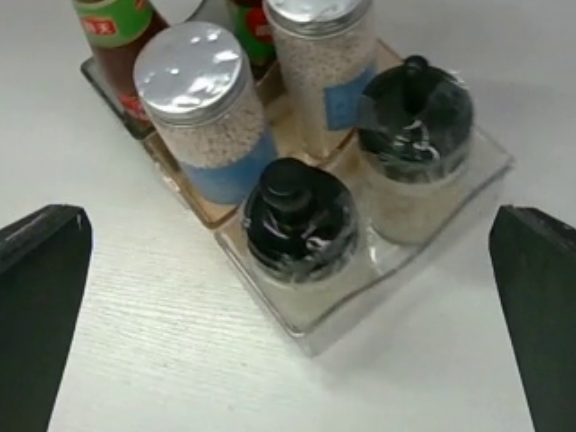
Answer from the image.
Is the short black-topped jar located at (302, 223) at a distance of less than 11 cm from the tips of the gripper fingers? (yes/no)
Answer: No
